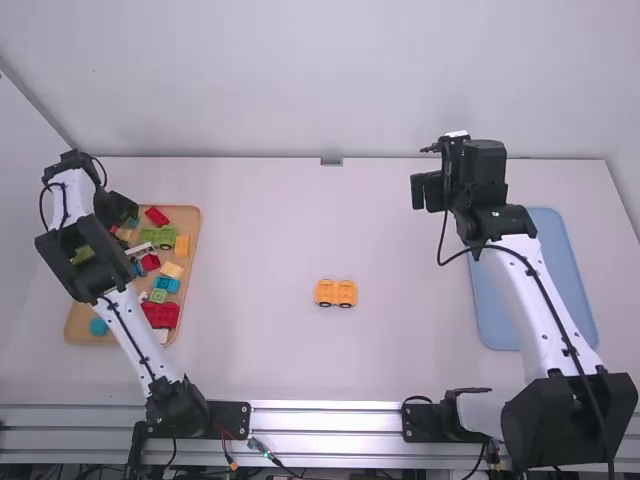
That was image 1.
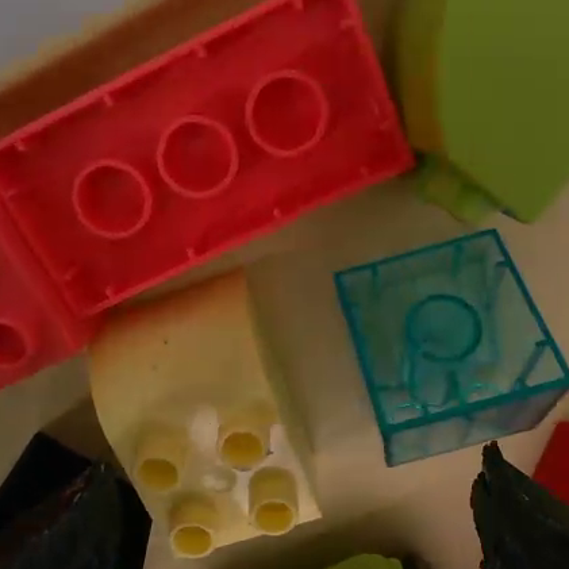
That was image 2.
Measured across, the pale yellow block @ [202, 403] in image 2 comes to three centimetres.
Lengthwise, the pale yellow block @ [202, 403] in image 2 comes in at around five centimetres.
